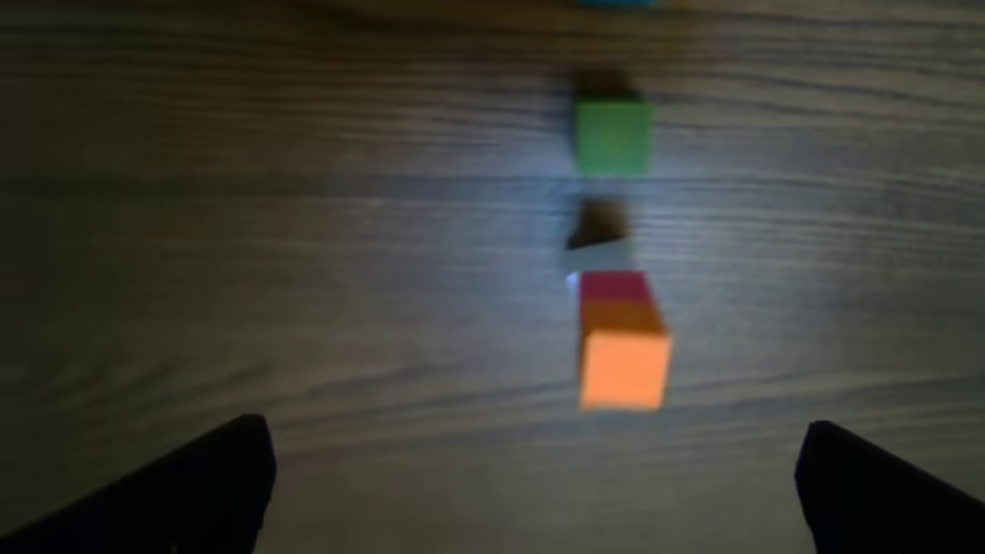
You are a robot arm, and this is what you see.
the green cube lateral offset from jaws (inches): right by 0.9
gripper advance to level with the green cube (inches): 4.8
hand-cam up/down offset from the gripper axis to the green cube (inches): up by 1.2
